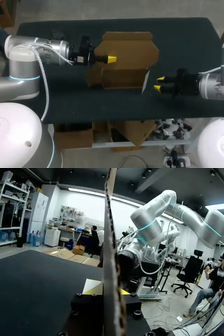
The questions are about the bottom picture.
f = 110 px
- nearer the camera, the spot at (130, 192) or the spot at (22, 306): spot at (22, 306)
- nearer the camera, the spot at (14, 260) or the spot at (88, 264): spot at (14, 260)
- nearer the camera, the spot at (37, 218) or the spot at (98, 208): spot at (37, 218)
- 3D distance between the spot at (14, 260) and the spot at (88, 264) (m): 1.10
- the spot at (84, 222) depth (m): 4.71
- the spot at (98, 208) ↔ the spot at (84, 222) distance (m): 0.93
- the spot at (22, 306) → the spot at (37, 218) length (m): 4.22
